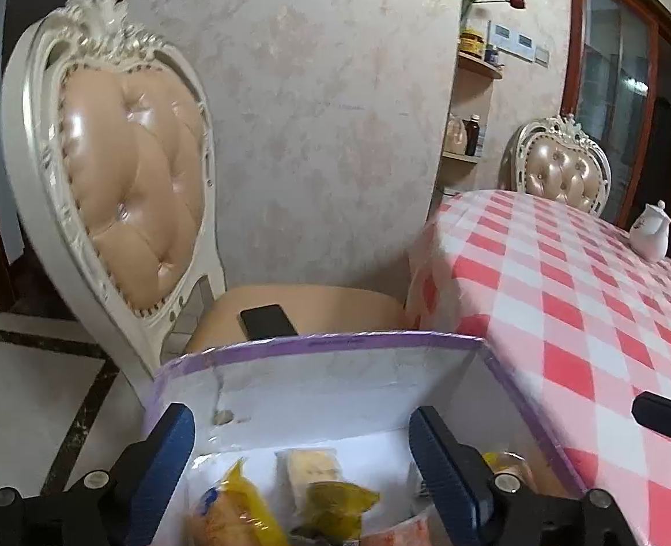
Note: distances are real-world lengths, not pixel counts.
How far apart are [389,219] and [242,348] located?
0.963 metres

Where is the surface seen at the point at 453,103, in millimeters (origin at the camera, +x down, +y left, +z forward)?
(-672, -473, 1231)

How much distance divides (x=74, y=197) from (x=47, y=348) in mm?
1233

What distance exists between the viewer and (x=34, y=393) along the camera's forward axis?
2.829 feet

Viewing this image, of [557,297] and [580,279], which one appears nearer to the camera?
[557,297]

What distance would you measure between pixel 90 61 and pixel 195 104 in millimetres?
273

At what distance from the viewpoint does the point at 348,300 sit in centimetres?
71.5

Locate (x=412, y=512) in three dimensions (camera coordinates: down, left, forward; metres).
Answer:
(0.184, -0.066, 0.228)

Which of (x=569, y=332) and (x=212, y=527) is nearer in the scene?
(x=212, y=527)

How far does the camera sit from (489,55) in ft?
3.338

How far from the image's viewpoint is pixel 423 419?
3.81 inches

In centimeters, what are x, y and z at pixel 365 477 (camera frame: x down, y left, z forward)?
(16.4, -2.8, 25.5)

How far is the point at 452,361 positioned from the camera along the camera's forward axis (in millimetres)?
265

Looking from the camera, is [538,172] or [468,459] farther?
[538,172]

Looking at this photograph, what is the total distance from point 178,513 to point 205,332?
0.460m

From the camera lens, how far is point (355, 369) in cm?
25.2

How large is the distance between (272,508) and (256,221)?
3.188 feet

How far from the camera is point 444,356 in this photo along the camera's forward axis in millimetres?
263

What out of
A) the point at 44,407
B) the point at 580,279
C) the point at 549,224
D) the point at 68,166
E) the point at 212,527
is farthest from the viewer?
the point at 44,407

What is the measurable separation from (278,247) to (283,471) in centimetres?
94.7

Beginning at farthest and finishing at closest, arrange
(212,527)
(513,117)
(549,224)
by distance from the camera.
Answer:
(513,117)
(549,224)
(212,527)

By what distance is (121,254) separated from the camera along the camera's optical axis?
35.7cm

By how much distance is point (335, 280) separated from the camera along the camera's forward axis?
1.221 metres
